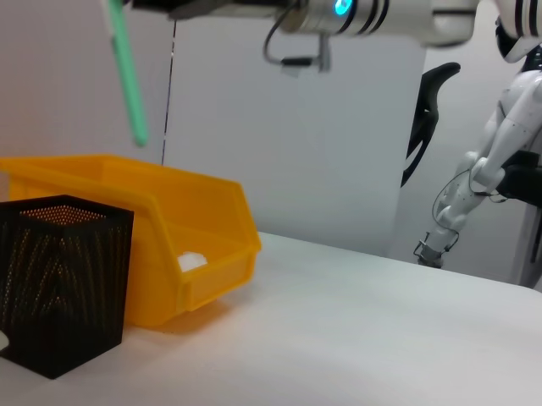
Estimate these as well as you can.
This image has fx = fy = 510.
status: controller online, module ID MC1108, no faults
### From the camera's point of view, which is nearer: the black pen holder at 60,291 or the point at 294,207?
The black pen holder at 60,291.

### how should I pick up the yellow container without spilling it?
Grip it firmly by the walls and keep it level so whatever is inside doesn't slide out of the open front.

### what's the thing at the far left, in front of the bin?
A black mesh pen holder

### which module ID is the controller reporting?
The controller reports module ID MC1108.

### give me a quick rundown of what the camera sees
A white table with a yellow plastic bin and a black mesh holder on the left, and something white inside the bin. A robot arm crosses the top of the frame, with a blurry green strip hanging down at the upper left. Another white arm and part of a black chair-like object show in the background on the right.

